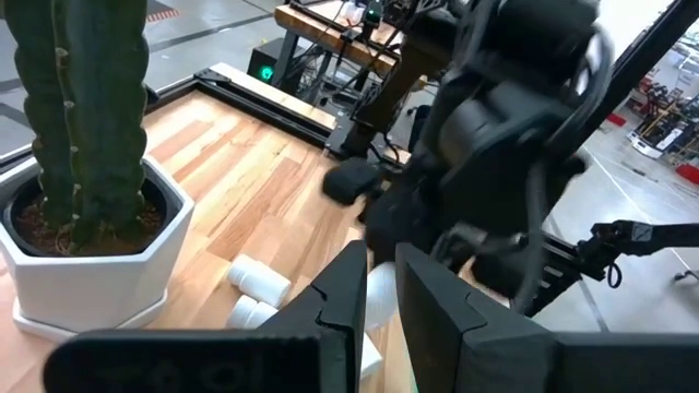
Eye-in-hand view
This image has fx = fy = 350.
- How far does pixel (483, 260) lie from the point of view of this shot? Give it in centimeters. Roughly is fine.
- Depth: 27cm.
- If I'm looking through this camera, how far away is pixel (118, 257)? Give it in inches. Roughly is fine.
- 10in.
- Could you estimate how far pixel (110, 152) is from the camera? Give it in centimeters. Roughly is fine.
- 25cm, roughly.
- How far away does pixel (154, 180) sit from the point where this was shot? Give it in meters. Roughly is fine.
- 0.33m, roughly.
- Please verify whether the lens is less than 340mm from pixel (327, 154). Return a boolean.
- False
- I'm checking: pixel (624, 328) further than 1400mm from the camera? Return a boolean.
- True
